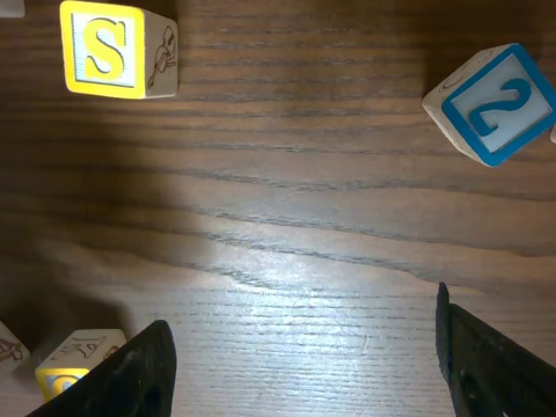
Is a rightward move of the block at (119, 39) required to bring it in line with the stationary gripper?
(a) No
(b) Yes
(b) Yes
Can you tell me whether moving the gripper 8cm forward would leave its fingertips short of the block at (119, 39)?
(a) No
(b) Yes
(a) No
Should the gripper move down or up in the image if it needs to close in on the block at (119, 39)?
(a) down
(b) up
(b) up
